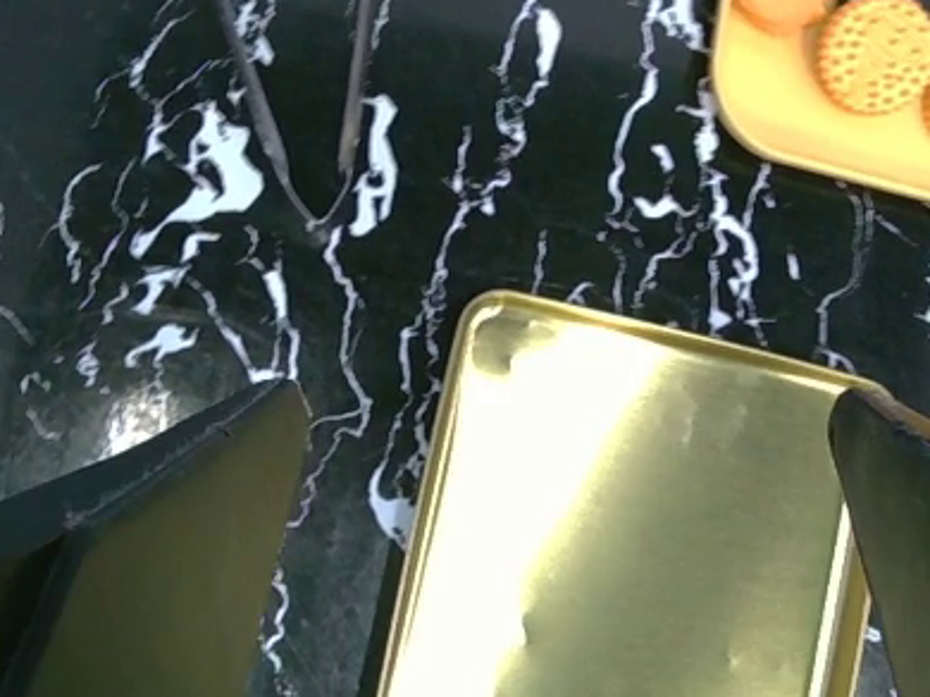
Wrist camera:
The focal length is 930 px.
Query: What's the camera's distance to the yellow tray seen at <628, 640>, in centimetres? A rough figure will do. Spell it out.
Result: thirty-four centimetres
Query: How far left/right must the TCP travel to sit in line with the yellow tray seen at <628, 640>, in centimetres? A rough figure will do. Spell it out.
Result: right: two centimetres
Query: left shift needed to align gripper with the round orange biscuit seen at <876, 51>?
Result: nope
